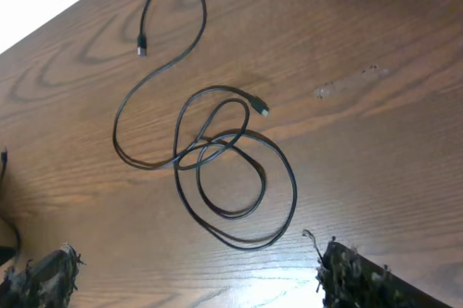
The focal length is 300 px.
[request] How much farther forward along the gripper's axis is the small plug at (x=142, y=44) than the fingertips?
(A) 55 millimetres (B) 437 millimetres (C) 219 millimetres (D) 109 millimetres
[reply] B
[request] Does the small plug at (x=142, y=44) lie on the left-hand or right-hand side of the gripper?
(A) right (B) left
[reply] B
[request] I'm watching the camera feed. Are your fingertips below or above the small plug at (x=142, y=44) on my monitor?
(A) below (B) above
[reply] A
